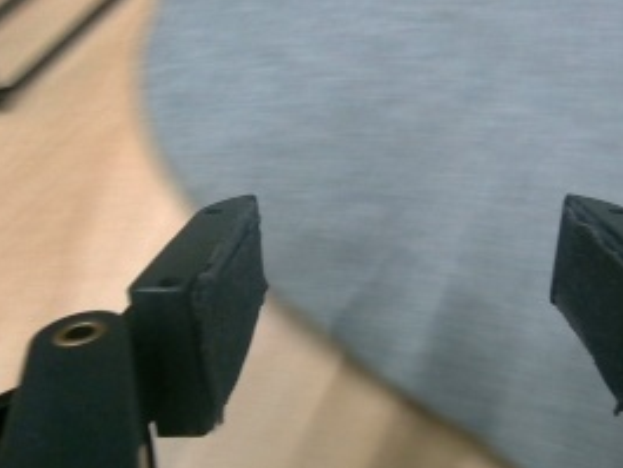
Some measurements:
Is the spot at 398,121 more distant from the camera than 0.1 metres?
Yes.
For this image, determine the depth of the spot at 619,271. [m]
Depth: 0.077 metres.
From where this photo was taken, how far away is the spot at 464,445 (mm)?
123 millimetres or so.
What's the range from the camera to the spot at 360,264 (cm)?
Somewhere near 14.3 centimetres.
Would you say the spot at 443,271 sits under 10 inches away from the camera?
Yes.
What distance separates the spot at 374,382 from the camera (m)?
About 0.132 metres from the camera.
